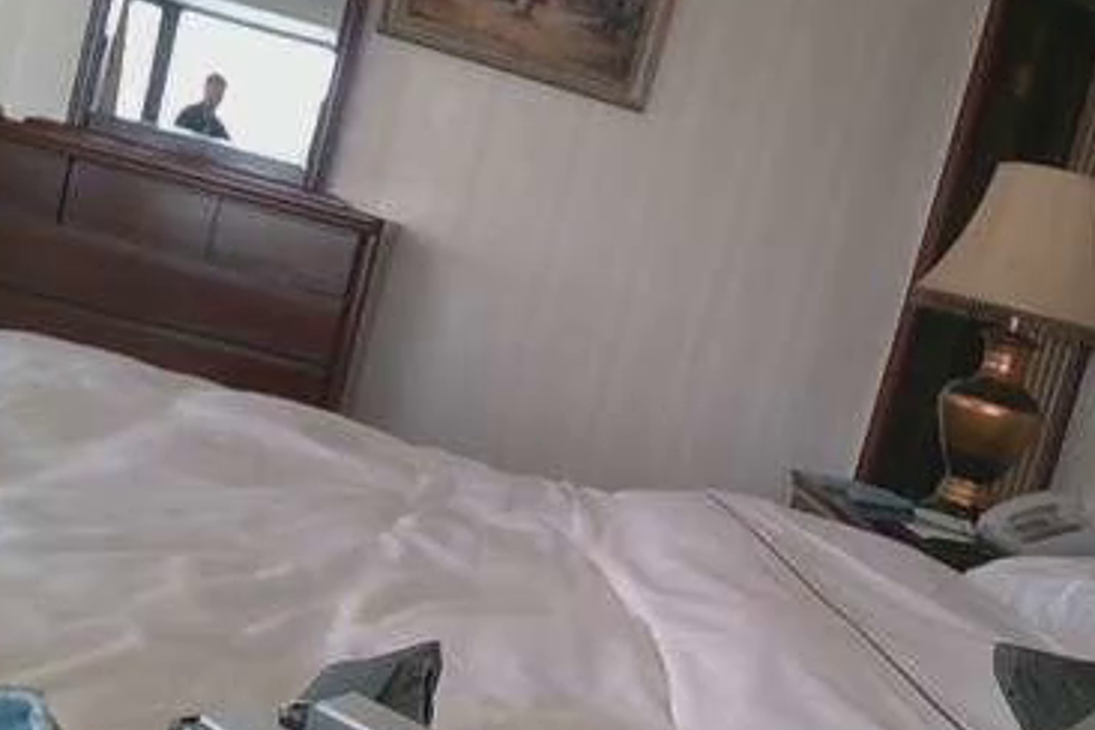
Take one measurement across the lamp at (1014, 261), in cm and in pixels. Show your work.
Real size ≈ 56.3 cm
Edges: (1006, 163), (1029, 443)
Size in the image = √((1029 − 1006)² + (443 − 163)²) = 281 px
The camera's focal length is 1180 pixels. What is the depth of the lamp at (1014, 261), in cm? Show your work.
Depth = focal length × real size / size in the image = 1180 × 56.3 / 281 = 236.4 cm
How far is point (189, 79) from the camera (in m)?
3.253
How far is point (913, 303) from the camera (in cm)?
352.1
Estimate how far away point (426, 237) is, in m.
3.427
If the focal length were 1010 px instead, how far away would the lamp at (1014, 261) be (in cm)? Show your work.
Depth = focal length × real size / size in the image = 1010 × 56.3 / 281 = 202.4 cm
